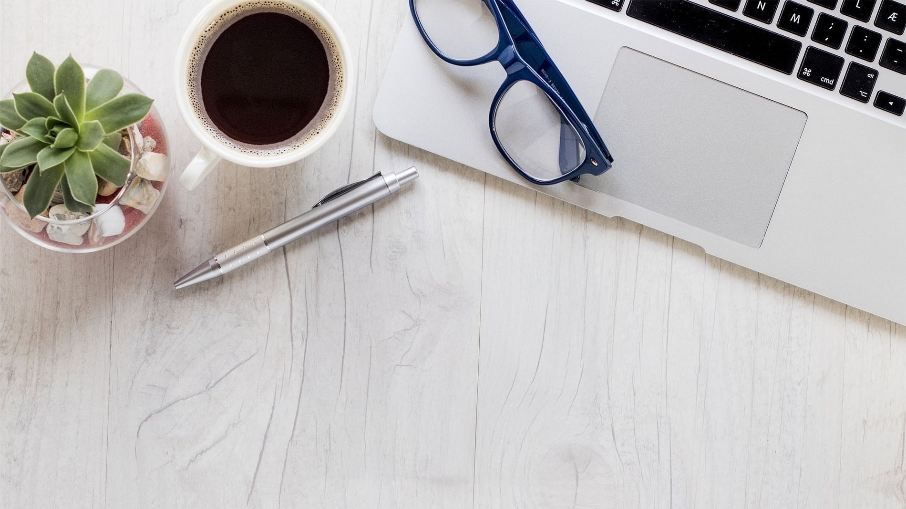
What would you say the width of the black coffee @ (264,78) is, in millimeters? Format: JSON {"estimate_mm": 69}
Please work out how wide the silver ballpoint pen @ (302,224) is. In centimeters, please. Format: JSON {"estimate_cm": 1}
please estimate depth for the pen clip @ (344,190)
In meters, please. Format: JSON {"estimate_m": 0.44}
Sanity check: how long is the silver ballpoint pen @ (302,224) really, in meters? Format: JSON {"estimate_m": 0.15}
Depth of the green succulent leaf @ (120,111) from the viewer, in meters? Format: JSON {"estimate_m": 0.34}
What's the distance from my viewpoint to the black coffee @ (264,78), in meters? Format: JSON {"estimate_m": 0.40}
